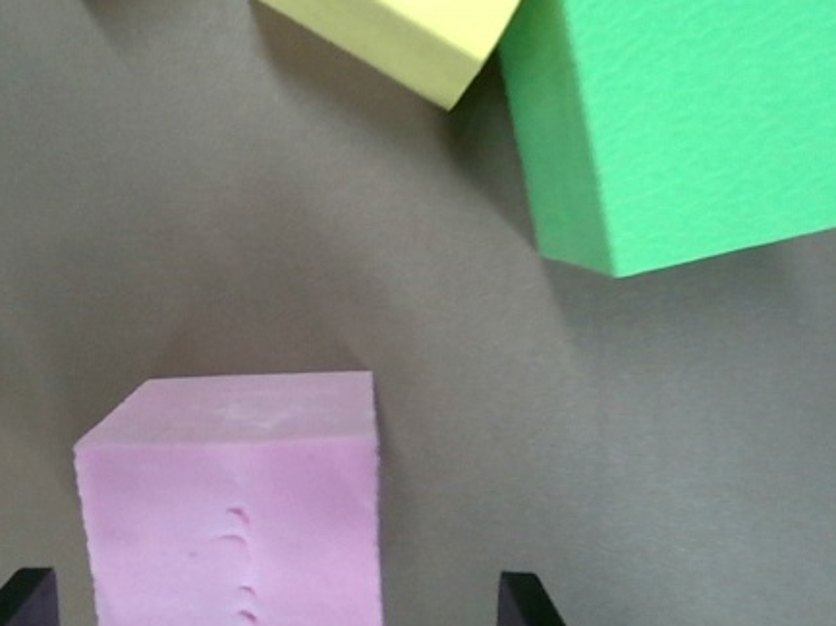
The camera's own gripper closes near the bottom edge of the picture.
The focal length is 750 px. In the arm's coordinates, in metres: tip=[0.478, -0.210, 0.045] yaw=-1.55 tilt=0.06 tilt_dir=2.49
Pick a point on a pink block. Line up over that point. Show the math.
Pink block: pixel (238, 538)
Spot straight below the gripper: (277, 614)
Error right in the picture ≈ -0.007 m
Error up in the picture ≈ 0.020 m
Picture right, in the arm's axes = (cos(yaw), sin(yaw)) = (cos(-1.55), sin(-1.55)) = (0.021, -1.000)
Picture up, in the arm's axes = (-sin(yaw), cos(yaw)) = (1.000, 0.021)
Move = error right × picture right + error up × picture up = -0.007 × (0.021, -1.000) + 0.020 × (1.000, 0.021) = (0.020, 0.007) m
Goal = tip + move = (0.478, -0.210) + (0.020, 0.007) = (0.498, -0.203) m
Distance to move = √(0.020² + 0.007²) = 0.021 m
Lined up already (within 0.02 m)? 0.021 ≥ 0.02, so no
